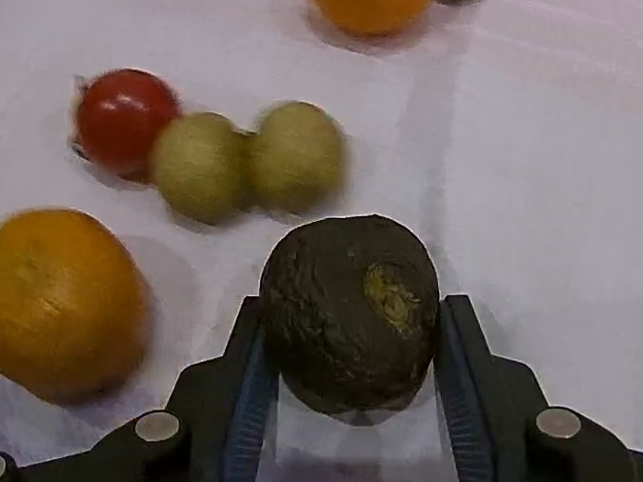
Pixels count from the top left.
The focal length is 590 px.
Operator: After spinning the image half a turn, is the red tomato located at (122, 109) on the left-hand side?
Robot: No.
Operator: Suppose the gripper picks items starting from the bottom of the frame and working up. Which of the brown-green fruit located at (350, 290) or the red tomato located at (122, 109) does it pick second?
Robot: The red tomato.
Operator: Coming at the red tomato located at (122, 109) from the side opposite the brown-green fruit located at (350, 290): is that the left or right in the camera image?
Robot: Left.
